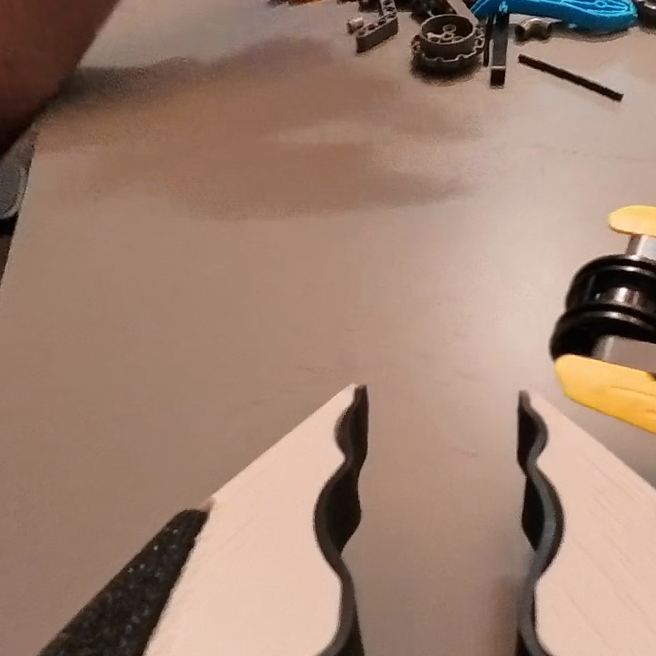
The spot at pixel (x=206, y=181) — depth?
317 millimeters

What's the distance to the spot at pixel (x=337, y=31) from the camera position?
391 millimeters

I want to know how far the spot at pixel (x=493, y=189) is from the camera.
273 millimeters

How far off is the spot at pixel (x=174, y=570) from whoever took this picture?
83 millimeters

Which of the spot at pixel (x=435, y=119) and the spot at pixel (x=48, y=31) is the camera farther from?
the spot at pixel (x=48, y=31)

